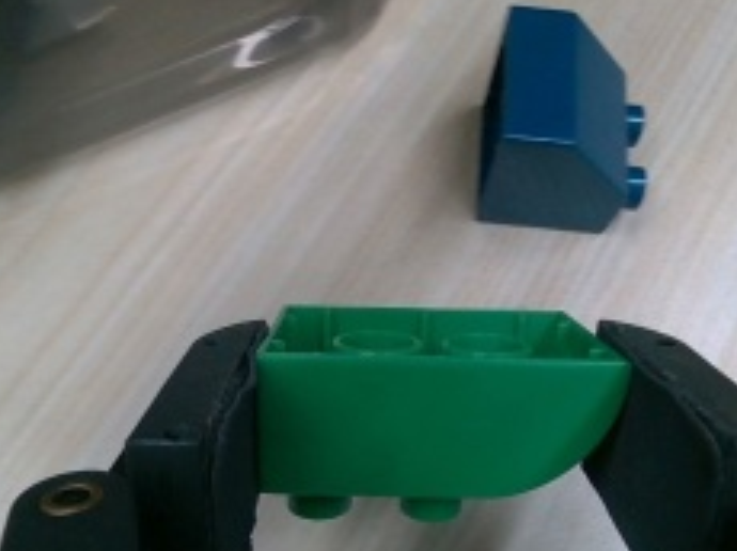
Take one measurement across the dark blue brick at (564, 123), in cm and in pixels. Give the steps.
Real size ≈ 4.3 cm
Endpoints: (559, 227), (571, 13)
Apparent size = √((571 − 559)² + (227 − 13)²) = 214 px
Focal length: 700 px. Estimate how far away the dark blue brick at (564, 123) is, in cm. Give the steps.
Depth = focal length × real size ÷ apparent size = 700 × 4.3 ÷ 214 = 14.1 cm
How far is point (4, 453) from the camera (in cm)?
13.9
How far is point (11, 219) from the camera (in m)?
0.16
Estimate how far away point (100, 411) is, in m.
0.14
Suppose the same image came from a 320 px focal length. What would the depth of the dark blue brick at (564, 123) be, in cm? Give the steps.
Depth = focal length × real size ÷ apparent size = 320 × 4.3 ÷ 214 = 6.4 cm
